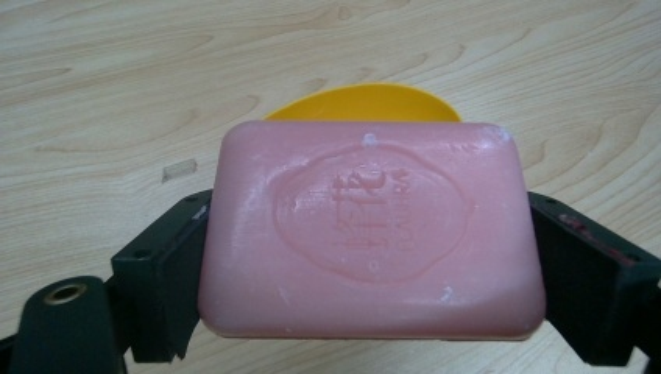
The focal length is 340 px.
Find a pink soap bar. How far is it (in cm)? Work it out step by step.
Position in the image: (370, 237)
Edge pixels: (210, 228), (532, 232)
Size in the image = √((532 - 210)² + (232 - 228)²) = 322 px
True size ≈ 7.4 cm
Distance = focal length · true size / size in the image = 340 · 7.4 / 322 = 7.8 cm
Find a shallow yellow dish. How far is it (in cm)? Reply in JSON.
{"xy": [368, 102], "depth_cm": 17.7}
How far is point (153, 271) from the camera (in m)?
0.062
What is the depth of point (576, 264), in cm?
6.9
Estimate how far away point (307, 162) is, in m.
0.080
